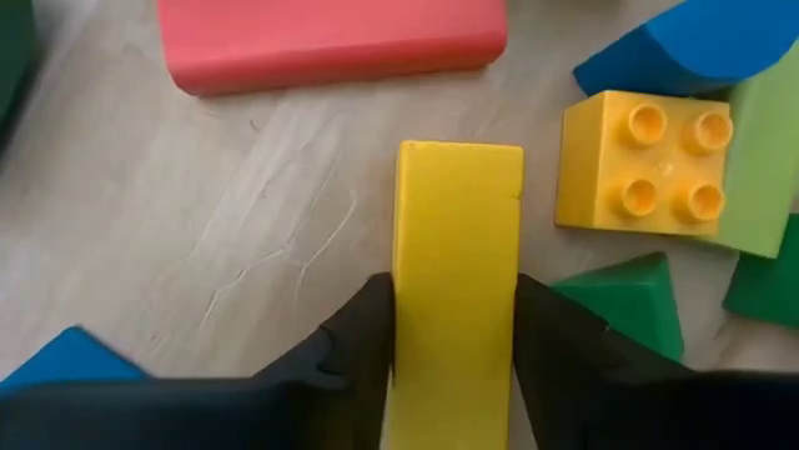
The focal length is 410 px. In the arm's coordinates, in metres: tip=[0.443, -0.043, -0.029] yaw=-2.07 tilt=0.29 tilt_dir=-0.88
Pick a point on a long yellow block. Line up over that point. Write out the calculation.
Long yellow block: at (455, 250)
Where the gripper would land: (440, 299)
Gap right in the image ≈ 0.001 m
Gap up in the image ≈ 0.015 m
Image right, in the arm's axes = (cos(yaw), sin(yaw)) = (cos(-2.07), sin(-2.07)) = (-0.479, -0.878)
Image up, in the arm's axes = (-sin(yaw), cos(yaw)) = (0.878, -0.479)
Move = gap right * image right + gap up * image up = 0.001 * (-0.479, -0.878) + 0.015 * (0.878, -0.479) = (0.013, -0.008) m
Goal = tip + move = (0.443, -0.043) + (0.013, -0.008) = (0.456, -0.051) m
Distance to move = sqrt(0.013^2 + (-0.008)^2) = 0.015 m
Lined up before moving (within 0.02 m)? 0.015 < 0.02, so yes
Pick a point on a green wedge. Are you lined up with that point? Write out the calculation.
Green wedge: at (629, 300)
Where the gripper would land: (440, 299)
Gap right in the image ≈ 0.041 m
Gap up in the image ≈ 0.004 m
Image right, in the arm's axes = (cos(yaw), sin(yaw)) = (cos(-2.07), sin(-2.07)) = (-0.479, -0.878)
Image up, in the arm's axes = (-sin(yaw), cos(yaw)) = (0.878, -0.479)
Move = gap right * image right + gap up * image up = 0.041 * (-0.479, -0.878) + 0.004 * (0.878, -0.479) = (-0.016, -0.038) m
Goal = tip + move = (0.443, -0.043) + (-0.016, -0.038) = (0.427, -0.081) m
Distance to move = sqrt((-0.016)^2 + (-0.038)^2) = 0.041 m
Lined up (within 0.02 m)? 0.041 >= 0.02, so no
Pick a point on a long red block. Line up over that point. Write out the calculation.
Long red block: at (330, 45)
Where the gripper would land: (440, 299)
Gap right in the image ≈ -0.027 m
Gap up in the image ≈ 0.063 m
Image right, in the arm's axes = (cos(yaw), sin(yaw)) = (cos(-2.07), sin(-2.07)) = (-0.479, -0.878)
Image up, in the arm's axes = (-sin(yaw), cos(yaw)) = (0.878, -0.479)
Move = gap right * image right + gap up * image up = -0.027 * (-0.479, -0.878) + 0.063 * (0.878, -0.479) = (0.068, -0.006) m
Goal = tip + move = (0.443, -0.043) + (0.068, -0.006) = (0.511, -0.049) m
Distance to move = sqrt(0.068^2 + (-0.006)^2) = 0.068 m
Lined up before moving (within 0.02 m)? 0.068 >= 0.02, so no
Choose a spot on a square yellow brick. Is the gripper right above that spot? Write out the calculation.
Square yellow brick: at (643, 163)
Where the gripper would land: (440, 299)
Gap right in the image ≈ 0.044 m
Gap up in the image ≈ 0.036 m
Image right, in the arm's axes = (cos(yaw), sin(yaw)) = (cos(-2.07), sin(-2.07)) = (-0.479, -0.878)
Image up, in the arm's axes = (-sin(yaw), cos(yaw)) = (0.878, -0.479)
Move = gap right * image right + gap up * image up = 0.044 * (-0.479, -0.878) + 0.036 * (0.878, -0.479) = (0.011, -0.056) m
Goal = tip + move = (0.443, -0.043) + (0.011, -0.056) = (0.454, -0.099) m
Distance to move = sqrt(0.011^2 + (-0.056)^2) = 0.057 m
Lined up (within 0.02 m)? 0.057 >= 0.02, so no
